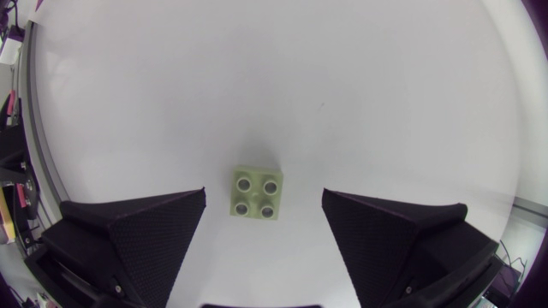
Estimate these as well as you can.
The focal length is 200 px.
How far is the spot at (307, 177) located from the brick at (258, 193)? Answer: Approx. 4.2cm.
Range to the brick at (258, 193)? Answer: Approx. 12.0cm.
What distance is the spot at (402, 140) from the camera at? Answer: Approx. 14.1cm.
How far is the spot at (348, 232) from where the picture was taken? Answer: Approx. 7.5cm.
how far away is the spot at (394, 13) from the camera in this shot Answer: Approx. 13.4cm.
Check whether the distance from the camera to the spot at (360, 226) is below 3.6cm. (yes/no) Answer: No.
